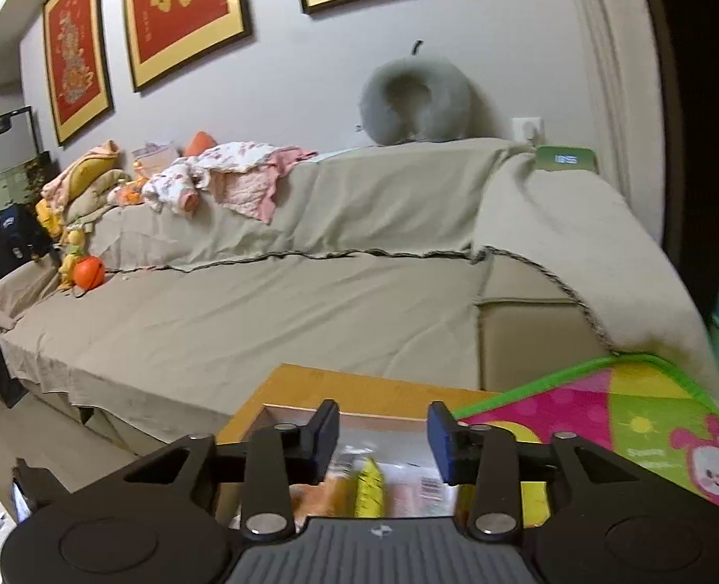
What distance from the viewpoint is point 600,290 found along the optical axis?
324 millimetres

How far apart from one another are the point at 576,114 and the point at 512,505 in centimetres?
115.2

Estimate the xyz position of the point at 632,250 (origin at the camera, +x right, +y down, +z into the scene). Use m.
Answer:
(0.318, -0.055, 0.373)

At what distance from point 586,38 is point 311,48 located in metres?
0.842

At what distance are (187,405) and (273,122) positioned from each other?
975 mm

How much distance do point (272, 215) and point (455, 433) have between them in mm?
1094

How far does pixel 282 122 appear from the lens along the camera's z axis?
3.992 ft

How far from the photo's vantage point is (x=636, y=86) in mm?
473

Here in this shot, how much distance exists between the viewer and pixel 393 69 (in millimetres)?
967

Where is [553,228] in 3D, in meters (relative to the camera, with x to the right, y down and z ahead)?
(0.245, -0.084, 0.448)

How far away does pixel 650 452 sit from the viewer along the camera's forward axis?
26.6cm

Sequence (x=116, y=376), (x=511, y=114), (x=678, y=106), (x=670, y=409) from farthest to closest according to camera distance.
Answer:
(x=511, y=114) → (x=116, y=376) → (x=678, y=106) → (x=670, y=409)

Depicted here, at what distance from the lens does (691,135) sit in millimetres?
434

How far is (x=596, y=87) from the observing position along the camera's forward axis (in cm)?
57.0

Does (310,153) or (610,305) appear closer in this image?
(610,305)

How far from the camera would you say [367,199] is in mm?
999

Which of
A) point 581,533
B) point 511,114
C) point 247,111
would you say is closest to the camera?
point 581,533

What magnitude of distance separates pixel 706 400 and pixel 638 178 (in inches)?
17.01

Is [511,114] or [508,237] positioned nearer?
[508,237]

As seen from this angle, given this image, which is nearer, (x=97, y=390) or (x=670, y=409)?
(x=670, y=409)

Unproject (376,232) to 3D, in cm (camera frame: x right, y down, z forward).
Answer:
(4.4, -15.6, 101.3)

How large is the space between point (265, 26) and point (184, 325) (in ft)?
3.317

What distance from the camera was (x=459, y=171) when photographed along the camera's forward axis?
0.886m
